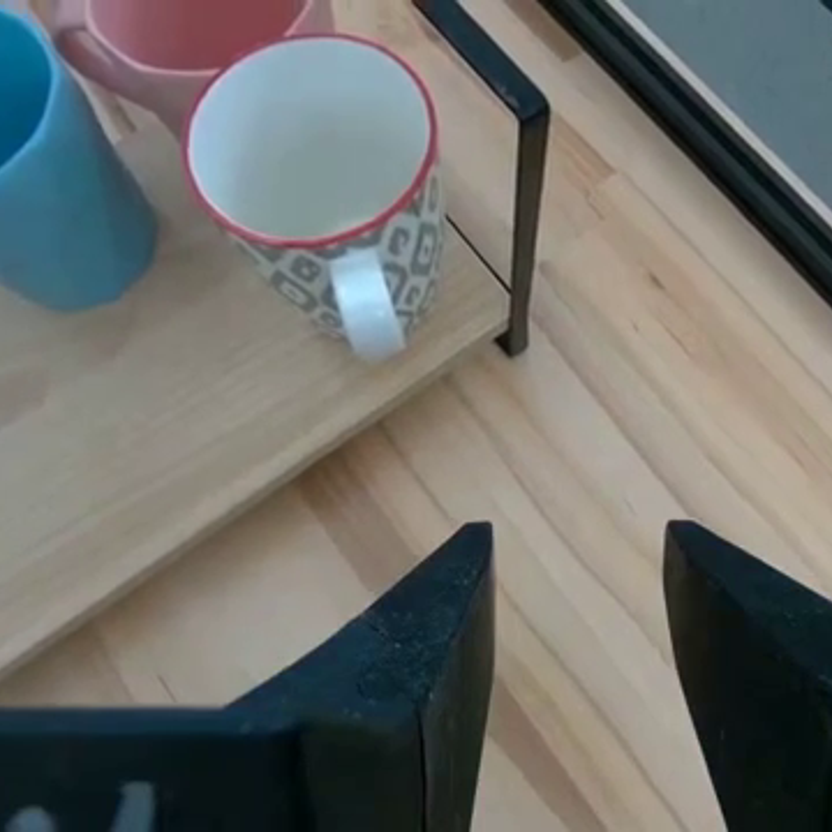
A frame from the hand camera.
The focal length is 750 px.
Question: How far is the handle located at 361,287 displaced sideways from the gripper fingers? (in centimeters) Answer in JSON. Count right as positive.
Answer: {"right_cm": -6.1}

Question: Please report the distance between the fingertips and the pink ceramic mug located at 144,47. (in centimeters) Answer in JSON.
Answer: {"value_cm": 30.0}

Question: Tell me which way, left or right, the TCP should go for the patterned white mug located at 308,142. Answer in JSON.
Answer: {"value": "left"}

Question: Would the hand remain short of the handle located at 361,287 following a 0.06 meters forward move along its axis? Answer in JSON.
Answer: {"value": true}

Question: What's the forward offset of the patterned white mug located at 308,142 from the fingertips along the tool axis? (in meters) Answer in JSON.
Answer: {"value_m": 0.200}

